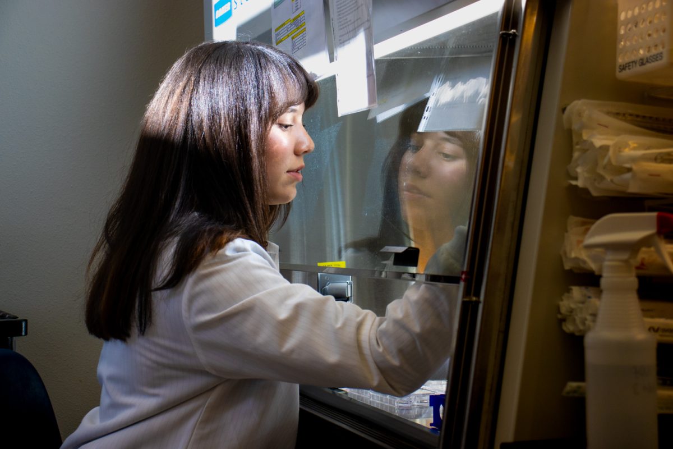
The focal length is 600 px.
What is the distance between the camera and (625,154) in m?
0.65

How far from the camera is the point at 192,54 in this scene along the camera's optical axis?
115 cm

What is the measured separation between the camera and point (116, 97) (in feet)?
7.50

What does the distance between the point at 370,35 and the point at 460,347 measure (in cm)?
66

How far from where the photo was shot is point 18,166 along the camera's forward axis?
7.00ft

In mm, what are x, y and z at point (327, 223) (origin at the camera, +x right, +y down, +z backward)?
(-19, -2, -1333)

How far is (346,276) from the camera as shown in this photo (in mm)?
1386

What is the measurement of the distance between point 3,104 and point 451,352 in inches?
77.4

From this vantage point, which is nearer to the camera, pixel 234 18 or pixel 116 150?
pixel 234 18

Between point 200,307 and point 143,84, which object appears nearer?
point 200,307

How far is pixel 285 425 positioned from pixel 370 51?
714mm

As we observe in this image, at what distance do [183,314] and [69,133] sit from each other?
1601 millimetres

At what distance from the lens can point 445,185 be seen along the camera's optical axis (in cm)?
97

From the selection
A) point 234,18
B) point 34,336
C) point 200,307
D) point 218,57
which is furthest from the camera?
point 34,336

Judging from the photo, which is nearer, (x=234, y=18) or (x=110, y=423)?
(x=110, y=423)

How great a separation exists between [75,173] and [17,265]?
1.26 ft

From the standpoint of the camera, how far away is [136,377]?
0.98 metres

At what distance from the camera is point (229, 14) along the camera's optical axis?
1.75 meters

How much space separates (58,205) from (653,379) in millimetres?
2092

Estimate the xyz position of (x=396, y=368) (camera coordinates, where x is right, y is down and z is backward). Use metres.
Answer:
(0.08, 0.19, -0.81)

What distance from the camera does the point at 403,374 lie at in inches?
32.2

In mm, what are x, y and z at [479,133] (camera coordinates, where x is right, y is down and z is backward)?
(209, -133, -879)

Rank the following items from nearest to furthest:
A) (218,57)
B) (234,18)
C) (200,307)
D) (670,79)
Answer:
(670,79) < (200,307) < (218,57) < (234,18)
